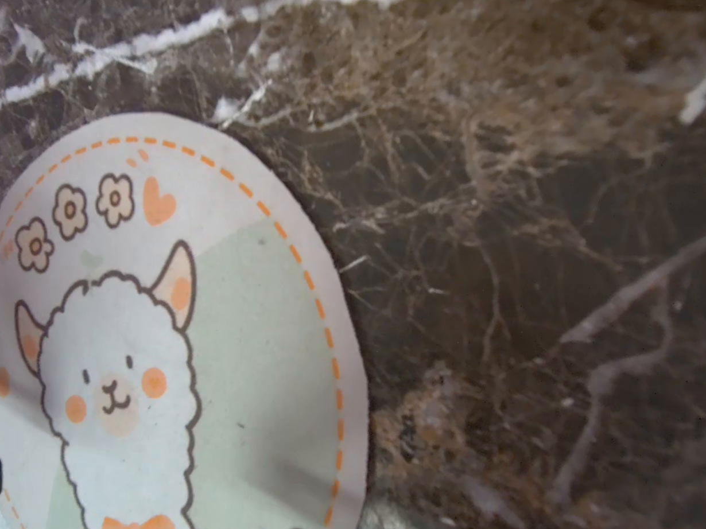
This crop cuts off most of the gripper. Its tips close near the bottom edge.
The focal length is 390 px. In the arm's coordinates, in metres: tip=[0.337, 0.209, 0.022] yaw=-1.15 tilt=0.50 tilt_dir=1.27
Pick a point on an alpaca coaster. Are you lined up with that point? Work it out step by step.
Alpaca coaster: pixel (165, 401)
Going straight down, the gripper lands at: (350, 485)
Error right in the image ≈ -0.066 m
Error up in the image ≈ 0.012 m
Image right, in the arm's axes = (cos(yaw), sin(yaw)) = (cos(-1.15), sin(-1.15)) = (0.408, -0.913)
Image up, in the arm's axes = (-sin(yaw), cos(yaw)) = (0.913, 0.408)
Move = error right × image right + error up × image up = -0.066 × (0.408, -0.913) + 0.012 × (0.913, 0.408) = (-0.016, 0.065) m
New position = tip + move = (0.337, 0.209) + (-0.016, 0.065) = (0.321, 0.274) m
Distance to move = √((-0.016)² + 0.065²) = 0.067 m
Lined up (within 0.02 m)? 0.067 ≥ 0.02, so no
